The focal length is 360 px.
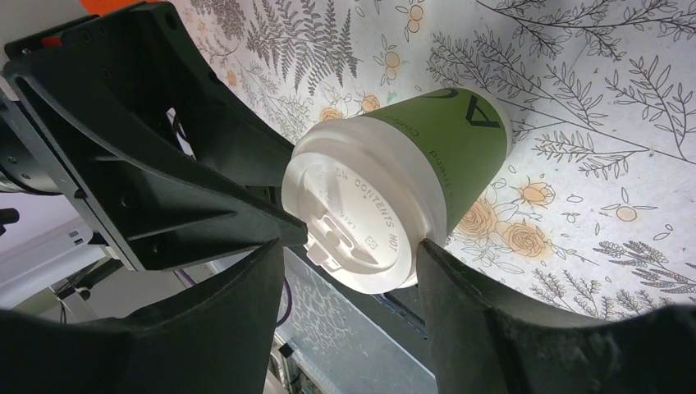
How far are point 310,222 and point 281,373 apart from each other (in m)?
0.895

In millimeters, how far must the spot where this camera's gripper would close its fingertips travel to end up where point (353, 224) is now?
12

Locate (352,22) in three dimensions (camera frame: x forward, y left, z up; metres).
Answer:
(0.262, -0.001, 0.132)

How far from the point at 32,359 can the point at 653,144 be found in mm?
228

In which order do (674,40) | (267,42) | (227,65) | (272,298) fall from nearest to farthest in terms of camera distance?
(272,298)
(674,40)
(267,42)
(227,65)

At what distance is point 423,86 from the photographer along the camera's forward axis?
0.245 metres

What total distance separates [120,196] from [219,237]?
46mm

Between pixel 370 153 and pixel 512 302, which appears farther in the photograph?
pixel 370 153

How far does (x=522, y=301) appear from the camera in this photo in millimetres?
81

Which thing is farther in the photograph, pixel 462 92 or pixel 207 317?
pixel 462 92

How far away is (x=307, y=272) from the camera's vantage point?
0.532 m

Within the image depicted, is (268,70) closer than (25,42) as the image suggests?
No

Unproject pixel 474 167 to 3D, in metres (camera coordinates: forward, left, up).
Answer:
(0.180, -0.062, 0.017)

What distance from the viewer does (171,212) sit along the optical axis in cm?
16.2

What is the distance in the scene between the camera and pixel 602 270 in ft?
0.715

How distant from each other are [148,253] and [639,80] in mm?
245

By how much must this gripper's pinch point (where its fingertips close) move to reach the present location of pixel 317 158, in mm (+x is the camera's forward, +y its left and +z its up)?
(3, 14, 37)

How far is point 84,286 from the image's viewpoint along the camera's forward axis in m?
1.278

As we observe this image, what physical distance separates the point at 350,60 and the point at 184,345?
26.0 cm

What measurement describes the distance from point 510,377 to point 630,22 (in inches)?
6.85

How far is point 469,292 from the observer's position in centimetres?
8.6

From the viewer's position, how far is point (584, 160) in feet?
0.641

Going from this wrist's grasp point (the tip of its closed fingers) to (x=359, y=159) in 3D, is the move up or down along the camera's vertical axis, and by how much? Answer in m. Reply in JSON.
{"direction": "up", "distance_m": 0.035}

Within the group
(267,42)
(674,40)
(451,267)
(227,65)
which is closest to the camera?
(451,267)

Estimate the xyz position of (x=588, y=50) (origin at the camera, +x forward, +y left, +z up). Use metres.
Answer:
(0.171, -0.115, 0.073)

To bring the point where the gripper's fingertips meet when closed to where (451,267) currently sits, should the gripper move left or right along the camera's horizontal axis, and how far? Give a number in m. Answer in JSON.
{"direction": "right", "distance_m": 0.031}

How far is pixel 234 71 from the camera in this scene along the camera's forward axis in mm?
411
